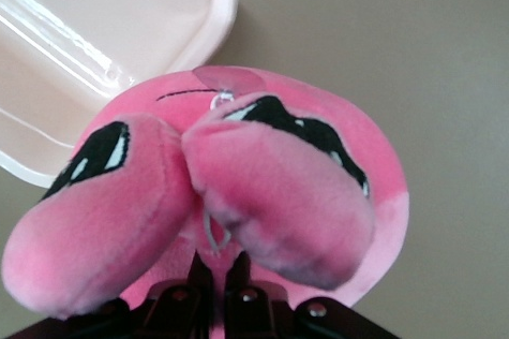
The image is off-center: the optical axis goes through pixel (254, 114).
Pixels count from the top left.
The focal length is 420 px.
position of the toy wrt camera, x right, y down, z forward, units millimeters?
Answer:
(-11, 12, 109)
